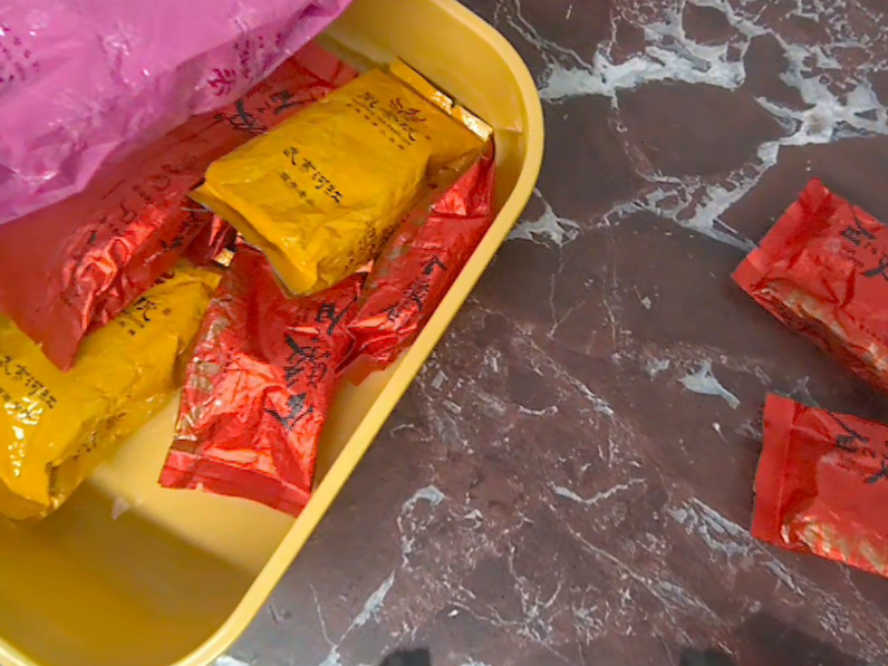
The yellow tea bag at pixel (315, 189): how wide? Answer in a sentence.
I'd estimate 55 mm.
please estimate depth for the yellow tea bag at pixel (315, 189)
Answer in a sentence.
Its depth is about 267 mm.
